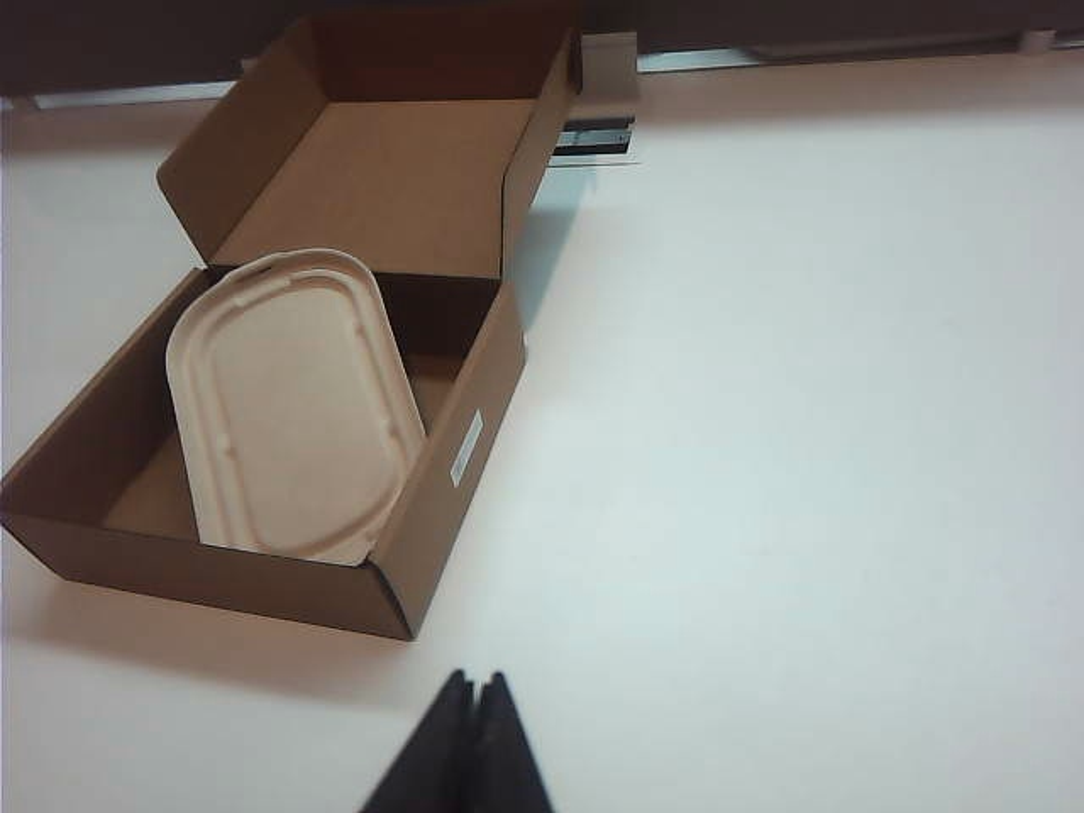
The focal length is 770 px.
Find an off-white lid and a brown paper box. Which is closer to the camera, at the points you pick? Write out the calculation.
Off-white lid: at (297, 407), depth ~ 40.7 cm
Brown paper box: at (432, 492), depth ~ 34.3 cm
Compare the depths: 34.3 < 40.7
Closer: brown paper box
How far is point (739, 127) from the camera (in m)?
0.613
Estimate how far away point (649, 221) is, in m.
0.544
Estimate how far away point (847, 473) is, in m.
0.374
